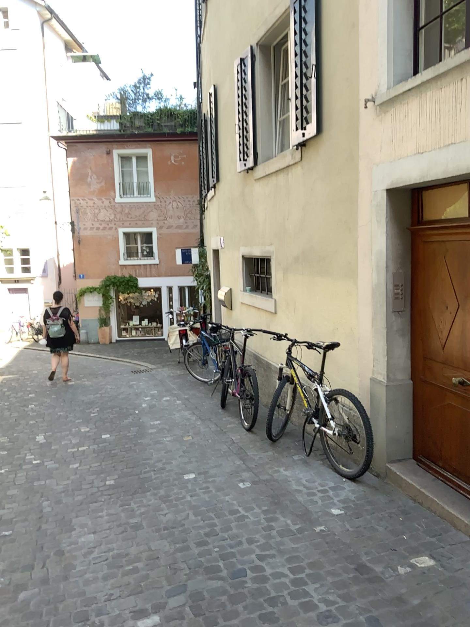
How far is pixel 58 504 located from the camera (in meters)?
3.82

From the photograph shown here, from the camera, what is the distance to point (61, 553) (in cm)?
313

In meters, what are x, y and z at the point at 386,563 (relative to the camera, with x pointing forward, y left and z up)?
(2.74, -0.79, -1.32)

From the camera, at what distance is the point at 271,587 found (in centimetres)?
261

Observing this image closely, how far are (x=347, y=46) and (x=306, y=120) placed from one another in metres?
0.74

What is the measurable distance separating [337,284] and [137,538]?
8.10 ft

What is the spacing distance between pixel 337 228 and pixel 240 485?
7.17ft

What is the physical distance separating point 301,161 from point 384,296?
189 centimetres

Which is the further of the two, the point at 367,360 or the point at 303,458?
the point at 303,458

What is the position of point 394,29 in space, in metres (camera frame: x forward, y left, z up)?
(3.53, -1.07, 1.91)

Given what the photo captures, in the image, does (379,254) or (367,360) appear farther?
(367,360)

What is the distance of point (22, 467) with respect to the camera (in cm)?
461

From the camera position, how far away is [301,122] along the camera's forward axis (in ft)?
15.8

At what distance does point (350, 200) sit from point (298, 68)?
1542mm

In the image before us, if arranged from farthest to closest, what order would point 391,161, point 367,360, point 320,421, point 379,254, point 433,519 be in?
point 320,421, point 367,360, point 379,254, point 391,161, point 433,519

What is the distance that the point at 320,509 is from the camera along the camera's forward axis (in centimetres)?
344

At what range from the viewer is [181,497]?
381 cm

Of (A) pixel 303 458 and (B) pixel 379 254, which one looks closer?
(B) pixel 379 254

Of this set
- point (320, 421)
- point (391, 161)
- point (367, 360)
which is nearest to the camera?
point (391, 161)

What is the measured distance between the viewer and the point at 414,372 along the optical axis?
3.77 metres

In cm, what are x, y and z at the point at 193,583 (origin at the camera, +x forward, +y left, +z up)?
(272, 22, -141)

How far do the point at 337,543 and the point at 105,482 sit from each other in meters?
2.03

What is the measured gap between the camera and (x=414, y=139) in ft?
10.5
